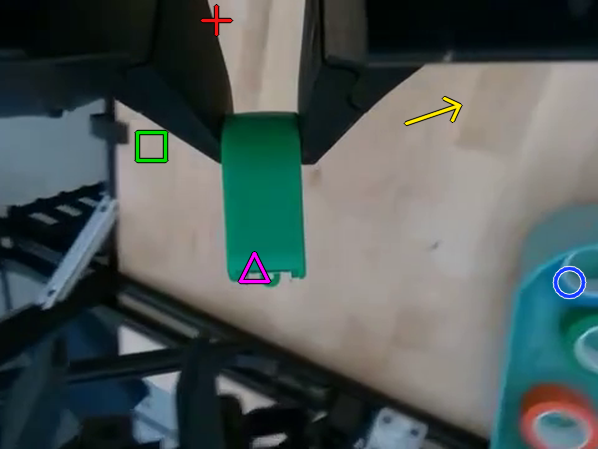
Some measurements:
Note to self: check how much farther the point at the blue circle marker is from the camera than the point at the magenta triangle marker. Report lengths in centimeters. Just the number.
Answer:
23.0
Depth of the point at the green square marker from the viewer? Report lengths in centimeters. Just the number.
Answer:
47.1
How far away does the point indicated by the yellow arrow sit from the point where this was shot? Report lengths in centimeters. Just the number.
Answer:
32.5
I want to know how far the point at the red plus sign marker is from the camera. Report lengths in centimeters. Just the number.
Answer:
38.4
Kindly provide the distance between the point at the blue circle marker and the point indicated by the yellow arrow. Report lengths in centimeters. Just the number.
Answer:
16.9
